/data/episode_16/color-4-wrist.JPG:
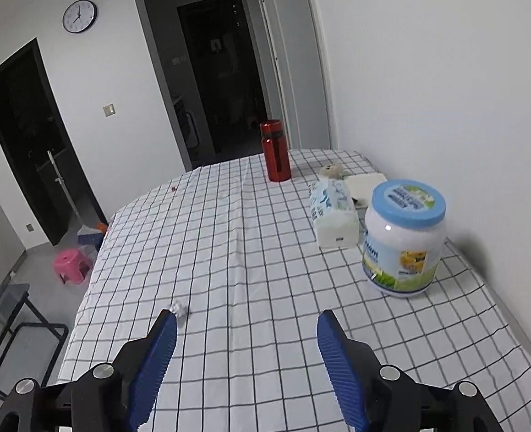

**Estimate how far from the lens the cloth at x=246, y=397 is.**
Approx. 0.33 meters.

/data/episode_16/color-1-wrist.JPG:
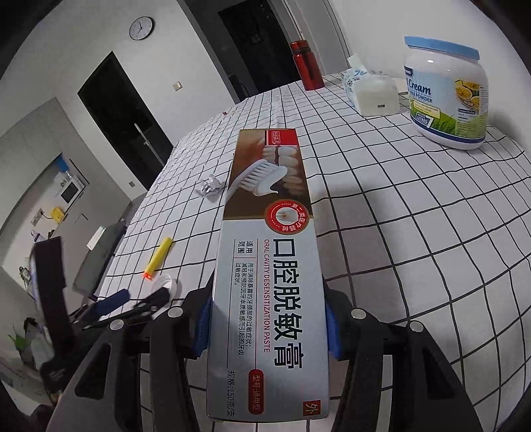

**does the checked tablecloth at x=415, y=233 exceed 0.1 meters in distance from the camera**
Yes.

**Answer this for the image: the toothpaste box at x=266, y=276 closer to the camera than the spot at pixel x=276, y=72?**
Yes.

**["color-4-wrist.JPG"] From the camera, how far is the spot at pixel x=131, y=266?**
Approx. 0.63 meters.

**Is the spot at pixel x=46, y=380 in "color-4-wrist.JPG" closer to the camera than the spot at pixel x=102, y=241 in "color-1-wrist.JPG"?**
Yes.

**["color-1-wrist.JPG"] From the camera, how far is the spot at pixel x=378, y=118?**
Approx. 0.30 meters.

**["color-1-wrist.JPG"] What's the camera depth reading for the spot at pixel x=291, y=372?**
Approx. 0.07 meters.

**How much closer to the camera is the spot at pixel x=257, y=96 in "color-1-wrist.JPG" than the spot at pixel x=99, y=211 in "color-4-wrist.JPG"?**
1.58 meters.

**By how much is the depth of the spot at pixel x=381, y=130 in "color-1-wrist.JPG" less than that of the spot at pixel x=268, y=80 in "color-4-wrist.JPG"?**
2.78 meters.

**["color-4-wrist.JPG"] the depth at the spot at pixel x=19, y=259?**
Approx. 2.24 meters.

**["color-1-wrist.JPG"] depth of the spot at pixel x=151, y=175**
Approx. 2.70 meters.

